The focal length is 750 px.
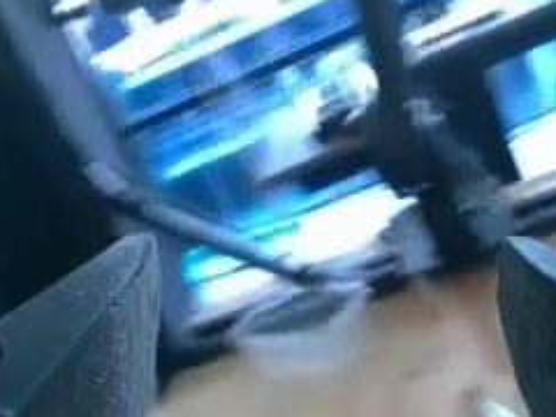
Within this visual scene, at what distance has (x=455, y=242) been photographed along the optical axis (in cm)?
79.8

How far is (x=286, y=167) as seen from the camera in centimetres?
127.9

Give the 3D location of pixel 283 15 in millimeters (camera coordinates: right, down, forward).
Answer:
(23, -824, 3148)

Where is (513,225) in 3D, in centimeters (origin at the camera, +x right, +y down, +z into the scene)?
(25.0, 1.7, 81.1)

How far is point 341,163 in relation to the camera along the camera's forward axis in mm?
1226

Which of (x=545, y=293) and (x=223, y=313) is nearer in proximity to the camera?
(x=545, y=293)

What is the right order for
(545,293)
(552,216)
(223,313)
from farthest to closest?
1. (223,313)
2. (552,216)
3. (545,293)

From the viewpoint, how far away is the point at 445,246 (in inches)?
31.55

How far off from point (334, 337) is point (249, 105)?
8.581 feet

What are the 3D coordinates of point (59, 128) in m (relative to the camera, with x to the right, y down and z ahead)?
(-0.231, -0.085, 0.784)

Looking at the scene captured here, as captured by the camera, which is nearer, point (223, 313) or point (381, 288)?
point (381, 288)

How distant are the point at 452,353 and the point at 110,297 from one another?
60.7 centimetres

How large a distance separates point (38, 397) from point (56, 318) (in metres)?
0.017

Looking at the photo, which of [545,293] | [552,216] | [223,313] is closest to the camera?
[545,293]

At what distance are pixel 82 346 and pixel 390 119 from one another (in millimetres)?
723

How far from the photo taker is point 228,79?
3280 mm

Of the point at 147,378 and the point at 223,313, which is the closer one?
the point at 147,378

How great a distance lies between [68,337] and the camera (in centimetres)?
7.6

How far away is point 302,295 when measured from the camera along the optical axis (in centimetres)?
83.6

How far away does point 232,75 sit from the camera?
3273mm

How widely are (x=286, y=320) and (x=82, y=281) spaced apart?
0.720 meters

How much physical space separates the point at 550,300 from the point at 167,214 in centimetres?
76.8

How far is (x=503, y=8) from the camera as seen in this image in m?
1.310
